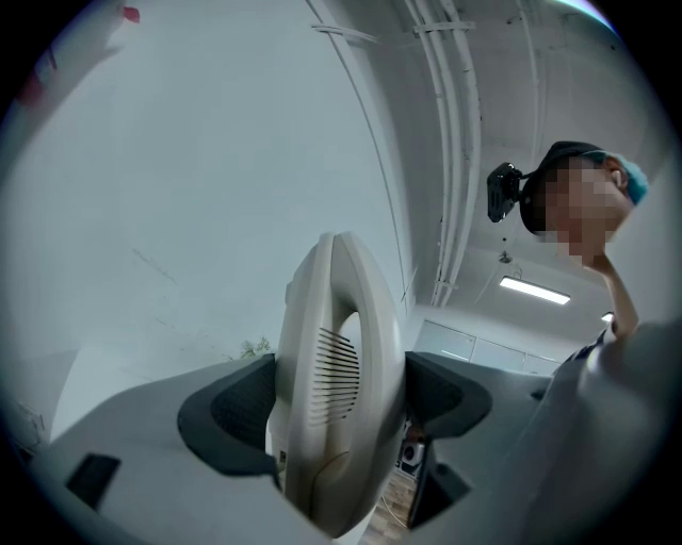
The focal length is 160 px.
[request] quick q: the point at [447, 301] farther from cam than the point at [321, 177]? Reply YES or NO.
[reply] YES
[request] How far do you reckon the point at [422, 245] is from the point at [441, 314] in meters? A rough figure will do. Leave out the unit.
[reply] 1.5
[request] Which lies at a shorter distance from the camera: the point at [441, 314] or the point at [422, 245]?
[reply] point at [422, 245]
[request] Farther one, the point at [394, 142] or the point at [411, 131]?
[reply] point at [411, 131]
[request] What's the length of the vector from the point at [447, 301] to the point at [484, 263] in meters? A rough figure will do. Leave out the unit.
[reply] 1.0
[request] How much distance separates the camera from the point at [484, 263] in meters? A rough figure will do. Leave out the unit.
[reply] 2.4
